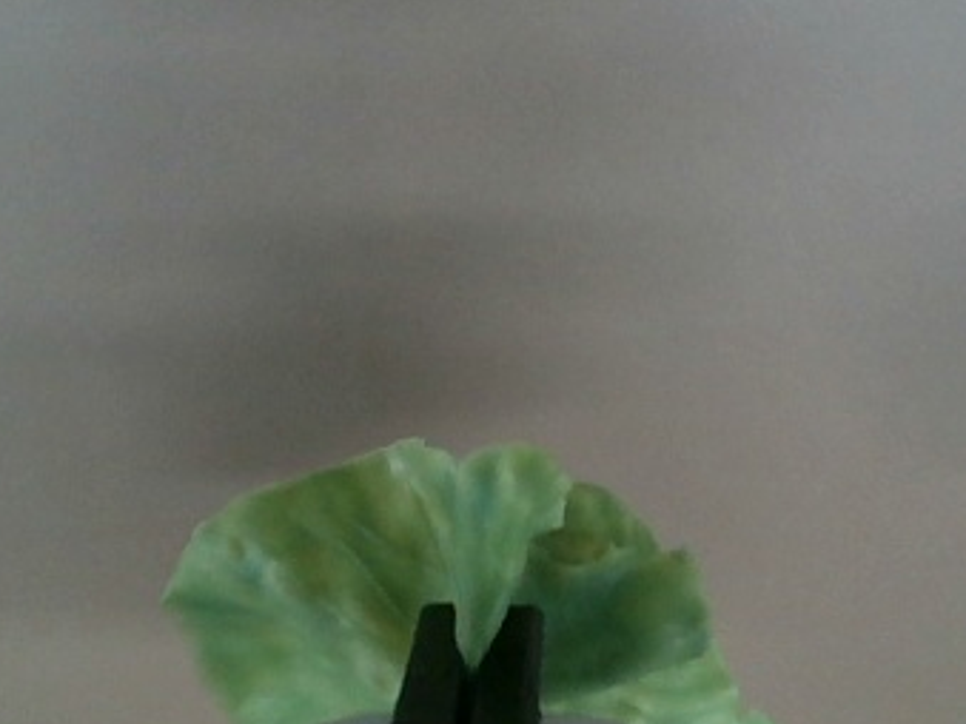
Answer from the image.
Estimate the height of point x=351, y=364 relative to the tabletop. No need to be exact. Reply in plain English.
Measured up from the tabletop, point x=351, y=364 is at 0 cm.
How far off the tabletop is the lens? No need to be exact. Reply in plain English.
The lens's height over the tabletop is 34 cm.
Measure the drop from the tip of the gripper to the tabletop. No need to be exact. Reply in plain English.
To bring its tips level with the tabletop, the hand must descend 21 cm.
